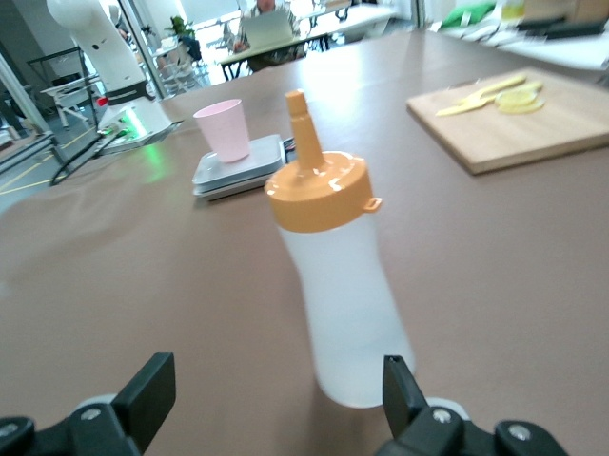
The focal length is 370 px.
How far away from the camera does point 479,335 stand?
0.879ft

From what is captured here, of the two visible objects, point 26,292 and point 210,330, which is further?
point 26,292

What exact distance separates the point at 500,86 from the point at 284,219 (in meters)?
0.614

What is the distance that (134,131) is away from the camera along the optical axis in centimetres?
103.1

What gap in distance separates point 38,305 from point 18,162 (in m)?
1.500

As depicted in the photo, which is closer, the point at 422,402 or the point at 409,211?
the point at 422,402

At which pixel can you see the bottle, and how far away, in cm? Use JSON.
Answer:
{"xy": [343, 285], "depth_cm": 19.3}

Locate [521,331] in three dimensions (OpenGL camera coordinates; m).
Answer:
(0.154, -0.073, -0.262)

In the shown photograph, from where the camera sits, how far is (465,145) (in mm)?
490

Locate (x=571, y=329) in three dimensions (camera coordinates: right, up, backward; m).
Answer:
(0.184, -0.069, -0.254)

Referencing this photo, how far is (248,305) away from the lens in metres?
0.358

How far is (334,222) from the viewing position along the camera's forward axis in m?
0.173

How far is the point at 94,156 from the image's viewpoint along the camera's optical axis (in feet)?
3.435

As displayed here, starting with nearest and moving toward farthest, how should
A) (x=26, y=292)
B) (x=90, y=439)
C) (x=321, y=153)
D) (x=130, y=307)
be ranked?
(x=90, y=439), (x=321, y=153), (x=130, y=307), (x=26, y=292)

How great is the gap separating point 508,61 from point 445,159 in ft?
1.672

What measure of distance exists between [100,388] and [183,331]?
0.264ft

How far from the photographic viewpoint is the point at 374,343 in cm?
21.7

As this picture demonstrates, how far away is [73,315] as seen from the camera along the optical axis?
41.6 centimetres
